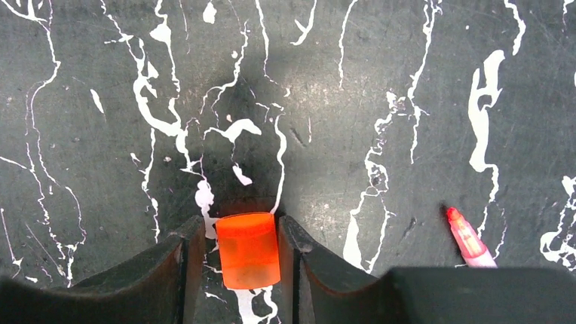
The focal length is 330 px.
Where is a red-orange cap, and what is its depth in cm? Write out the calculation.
Location: (246, 251)
Opposite edges: (244, 213), (254, 288)
Apparent size = sqrt((254 - 244)**2 + (288 - 213)**2) = 76 px
Physical size ~ 3.4 cm
Depth = focal length * physical size / apparent size = 330 * 3.4 / 76 = 14.8 cm
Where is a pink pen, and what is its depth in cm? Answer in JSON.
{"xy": [469, 241], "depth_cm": 15.0}
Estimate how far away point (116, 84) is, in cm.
13.6
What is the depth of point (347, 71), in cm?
13.8
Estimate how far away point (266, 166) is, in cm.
14.7
